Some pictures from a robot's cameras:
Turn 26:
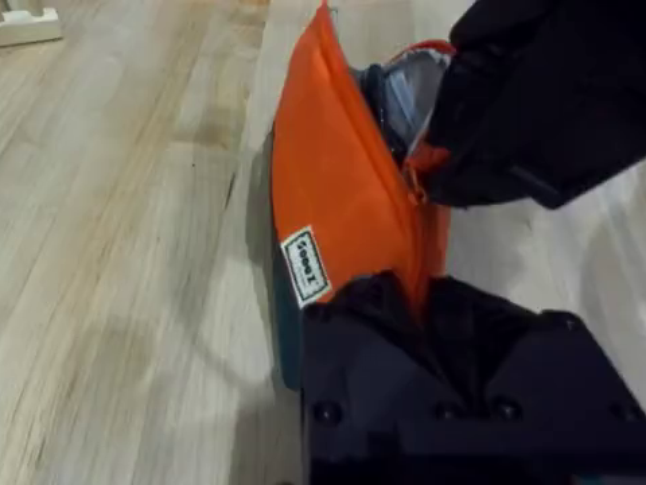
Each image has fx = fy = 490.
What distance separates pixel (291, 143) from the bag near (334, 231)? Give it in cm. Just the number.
5.3
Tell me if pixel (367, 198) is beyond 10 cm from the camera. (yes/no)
yes
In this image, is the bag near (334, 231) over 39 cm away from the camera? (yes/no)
no
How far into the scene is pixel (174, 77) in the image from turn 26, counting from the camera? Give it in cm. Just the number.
35.5
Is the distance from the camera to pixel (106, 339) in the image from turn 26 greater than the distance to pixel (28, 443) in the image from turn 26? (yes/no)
yes
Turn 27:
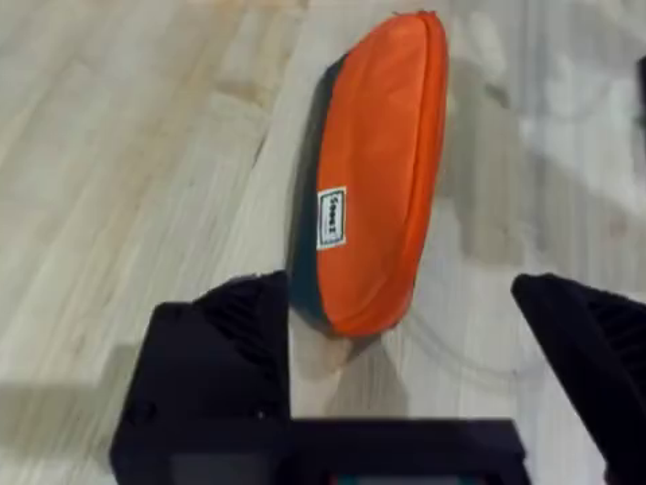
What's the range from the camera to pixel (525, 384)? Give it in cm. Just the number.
36.1
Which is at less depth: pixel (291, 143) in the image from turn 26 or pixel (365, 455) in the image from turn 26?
pixel (365, 455) in the image from turn 26
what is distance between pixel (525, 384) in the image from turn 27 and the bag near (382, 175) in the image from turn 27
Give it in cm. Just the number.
20.6
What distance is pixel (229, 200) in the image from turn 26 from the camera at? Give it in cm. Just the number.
30.3
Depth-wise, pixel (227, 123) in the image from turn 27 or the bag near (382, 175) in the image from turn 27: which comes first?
bag near (382, 175) in the image from turn 27
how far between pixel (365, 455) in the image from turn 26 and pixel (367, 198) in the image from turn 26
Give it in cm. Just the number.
13.5
